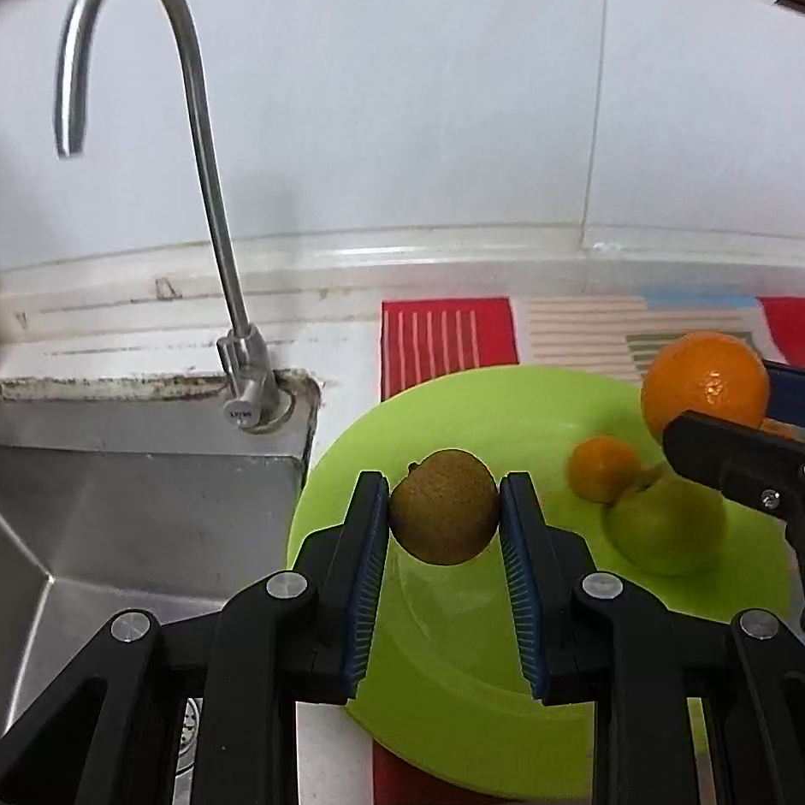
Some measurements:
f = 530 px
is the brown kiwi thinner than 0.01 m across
No.

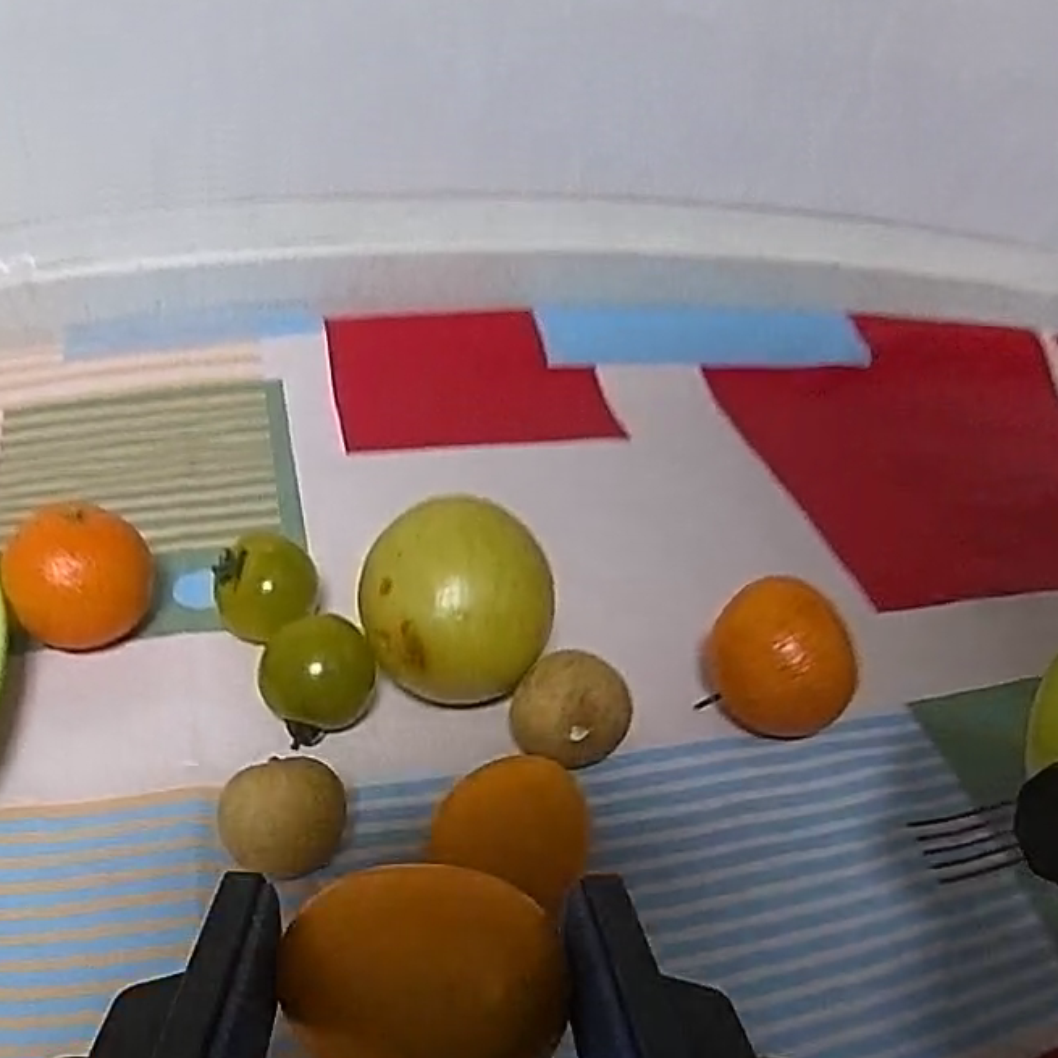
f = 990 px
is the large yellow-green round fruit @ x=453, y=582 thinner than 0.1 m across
Yes.

